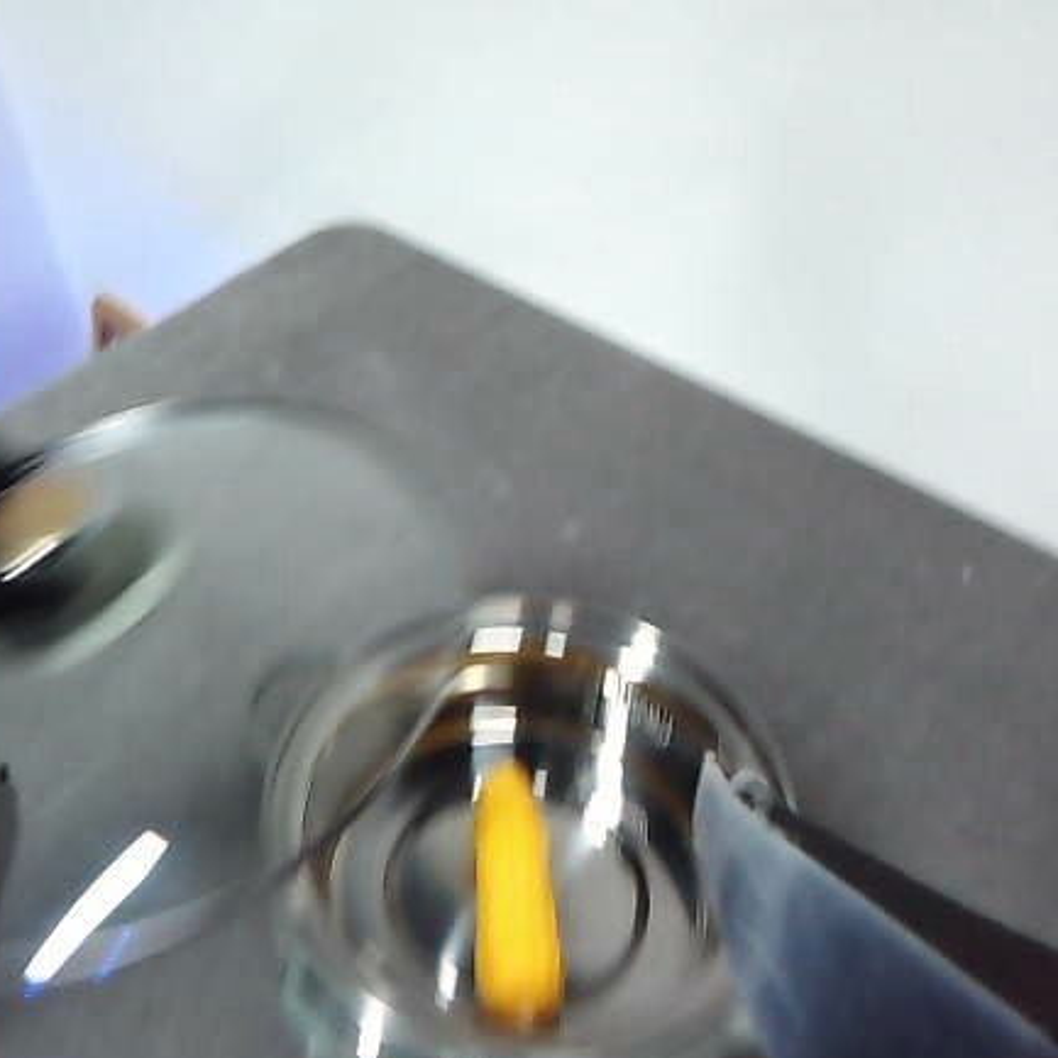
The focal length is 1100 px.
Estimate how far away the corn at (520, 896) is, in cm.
50.9
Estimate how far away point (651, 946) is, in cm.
53.0
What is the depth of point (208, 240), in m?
1.28
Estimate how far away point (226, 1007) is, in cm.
58.0
